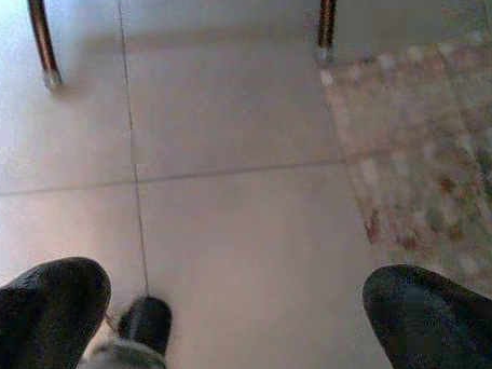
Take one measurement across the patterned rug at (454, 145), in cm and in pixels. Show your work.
Physical span ≈ 38.3 cm
Opposite edges: (431, 46), (486, 277)
Span in pixels = √((486 − 431)² + (277 − 46)²) = 237 px
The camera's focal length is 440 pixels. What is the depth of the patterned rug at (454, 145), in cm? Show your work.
Depth = focal length × physical span ÷ span in pixels = 440 × 38.3 ÷ 237 = 71.1 cm
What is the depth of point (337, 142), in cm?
69.1
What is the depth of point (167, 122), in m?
0.673
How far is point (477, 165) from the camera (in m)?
0.698
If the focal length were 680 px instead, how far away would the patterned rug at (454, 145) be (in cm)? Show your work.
Depth = focal length × physical span ÷ span in pixels = 680 × 38.3 ÷ 237 = 109.9 cm
